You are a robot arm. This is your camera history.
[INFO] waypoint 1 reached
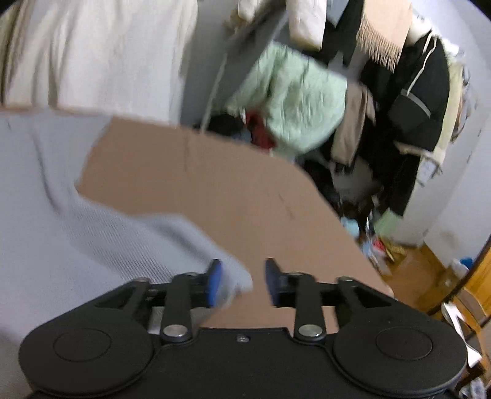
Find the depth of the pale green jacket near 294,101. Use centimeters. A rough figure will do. approx. 91 centimeters
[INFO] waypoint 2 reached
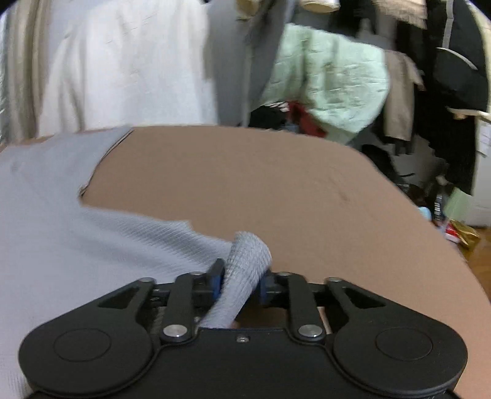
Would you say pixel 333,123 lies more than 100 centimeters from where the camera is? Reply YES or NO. NO
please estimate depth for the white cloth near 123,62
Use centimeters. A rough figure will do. approx. 60 centimeters
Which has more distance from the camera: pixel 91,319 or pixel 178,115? pixel 178,115
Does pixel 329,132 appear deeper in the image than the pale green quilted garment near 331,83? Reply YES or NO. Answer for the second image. YES
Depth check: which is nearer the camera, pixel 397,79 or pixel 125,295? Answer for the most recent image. pixel 125,295
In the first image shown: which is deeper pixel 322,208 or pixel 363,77 pixel 363,77
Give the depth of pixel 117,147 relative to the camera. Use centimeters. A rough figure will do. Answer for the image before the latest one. approx. 38 centimeters
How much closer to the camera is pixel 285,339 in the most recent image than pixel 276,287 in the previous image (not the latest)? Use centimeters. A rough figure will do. 4 centimeters
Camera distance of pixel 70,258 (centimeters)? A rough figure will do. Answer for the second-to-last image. approx. 17 centimeters
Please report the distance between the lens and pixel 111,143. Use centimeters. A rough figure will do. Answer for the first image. approx. 39 centimeters
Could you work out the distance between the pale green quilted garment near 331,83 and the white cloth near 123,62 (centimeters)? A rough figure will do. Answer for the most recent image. approx. 80 centimeters
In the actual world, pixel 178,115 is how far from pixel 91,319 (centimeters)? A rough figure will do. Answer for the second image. approx. 80 centimeters
